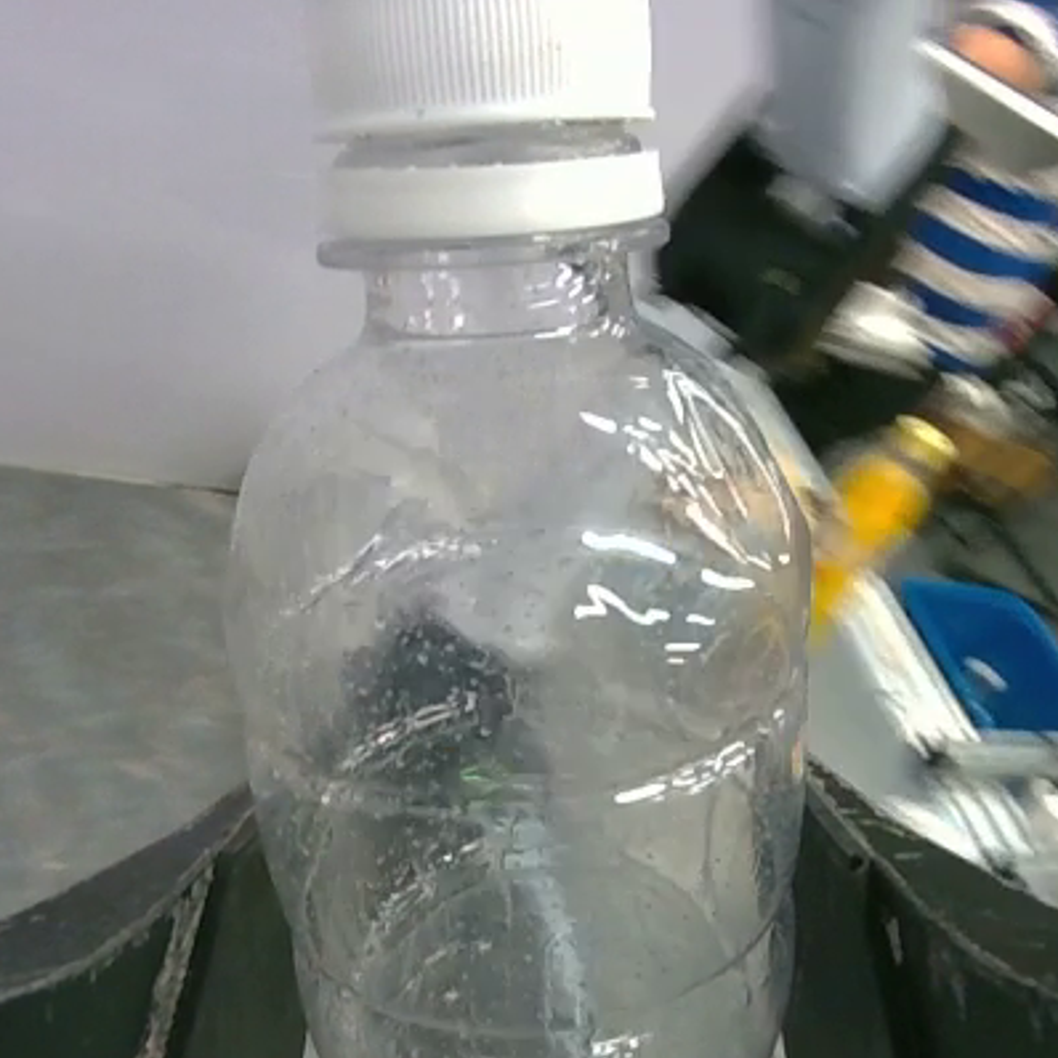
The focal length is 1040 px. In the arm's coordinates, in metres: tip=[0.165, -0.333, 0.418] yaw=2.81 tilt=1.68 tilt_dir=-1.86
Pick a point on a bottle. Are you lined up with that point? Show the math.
Bottle: at (519, 735)
Spot straight below the gripper: below the picture
Error right in the picture ≈ -0.019 m
Error up in the picture ≈ -0.038 m (measured parallel to the ground, though from here the point appears above the landing spot)
Picture right, in the arm's axes = (cos(yaw), sin(yaw)) = (cos(2.81), sin(2.81)) = (-0.946, 0.326)
Picture up, in the arm's axes = (-sin(yaw), cos(yaw)) = (-0.326, -0.946)
Move = error right × picture right + error up × picture up = -0.019 × (-0.946, 0.326) + (-0.038) × (-0.326, -0.946) = (0.030, 0.030) m
Goal = tip + move = (0.165, -0.333) + (0.030, 0.030) = (0.195, -0.303) m
Length of the move = √(0.030² + 0.030²) = 0.042 m
Lined up (within 0.02 m)? 0.042 ≥ 0.02, so no
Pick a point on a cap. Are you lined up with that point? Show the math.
Cap: at (479, 54)
Spot straight below the gripper: below the picture
Error right in the picture ≈ -0.037 m
Error up in the picture ≈ -0.010 m (measured parallel to the ground, though from here the point appears above the landing spot)
Picture right, in the arm's axes = (cos(yaw), sin(yaw)) = (cos(2.81), sin(2.81)) = (-0.946, 0.326)
Picture up, in the arm's axes = (-sin(yaw), cos(yaw)) = (-0.326, -0.946)
Move = error right × picture right + error up × picture up = -0.037 × (-0.946, 0.326) + (-0.010) × (-0.326, -0.946) = (0.038, -0.003) m
Goal = tip + move = (0.165, -0.333) + (0.038, -0.003) = (0.203, -0.336) m
Length of the move = √(0.038² + (-0.003)²) = 0.038 m
Lined up (within 0.02 m)? 0.038 ≥ 0.02, so no
